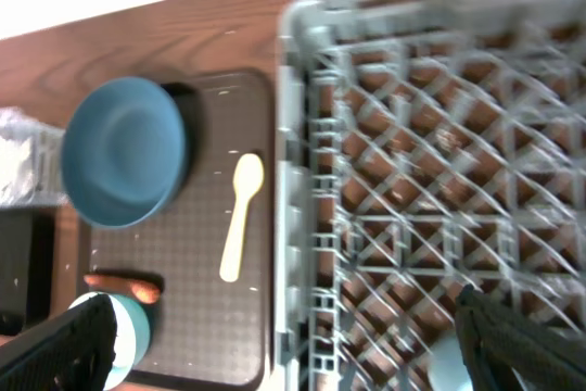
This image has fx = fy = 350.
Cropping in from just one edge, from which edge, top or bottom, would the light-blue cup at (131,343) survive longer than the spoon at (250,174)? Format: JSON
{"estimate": "top"}
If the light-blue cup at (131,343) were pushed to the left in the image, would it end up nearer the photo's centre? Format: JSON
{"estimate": "no"}
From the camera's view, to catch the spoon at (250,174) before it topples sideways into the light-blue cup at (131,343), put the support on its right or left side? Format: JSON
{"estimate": "left"}
